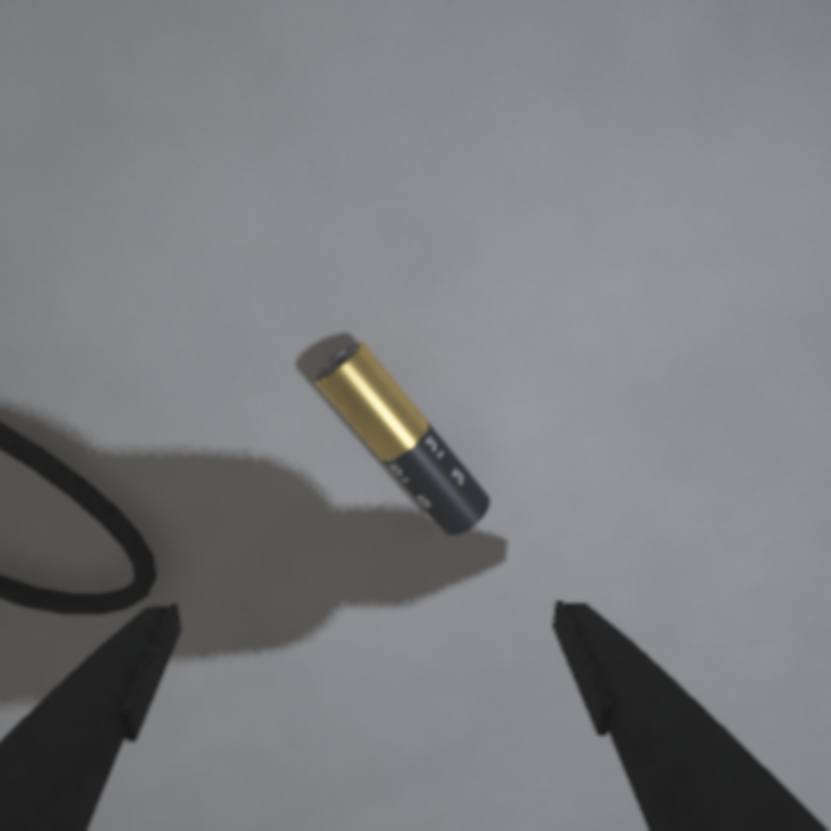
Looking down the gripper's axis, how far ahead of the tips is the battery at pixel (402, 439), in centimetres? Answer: 1.3 centimetres
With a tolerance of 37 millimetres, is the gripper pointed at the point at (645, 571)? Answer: Nope
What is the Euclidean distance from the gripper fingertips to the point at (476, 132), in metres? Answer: 0.107 metres
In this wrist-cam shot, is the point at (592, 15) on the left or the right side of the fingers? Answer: Right
